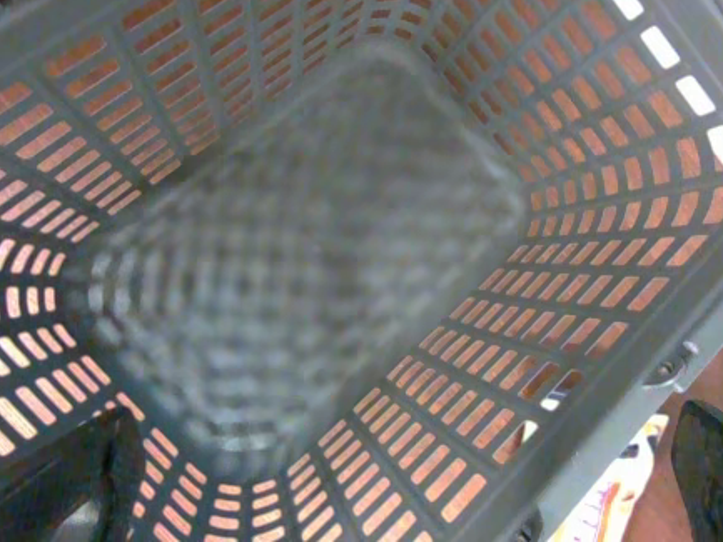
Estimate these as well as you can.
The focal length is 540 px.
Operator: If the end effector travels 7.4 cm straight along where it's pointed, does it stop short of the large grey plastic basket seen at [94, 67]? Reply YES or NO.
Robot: YES
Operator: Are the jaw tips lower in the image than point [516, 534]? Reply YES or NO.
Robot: NO
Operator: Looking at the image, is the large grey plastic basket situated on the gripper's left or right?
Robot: left
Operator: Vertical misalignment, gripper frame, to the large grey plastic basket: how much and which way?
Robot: 3.6 cm up
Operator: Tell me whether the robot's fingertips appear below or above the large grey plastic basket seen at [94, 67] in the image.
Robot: below
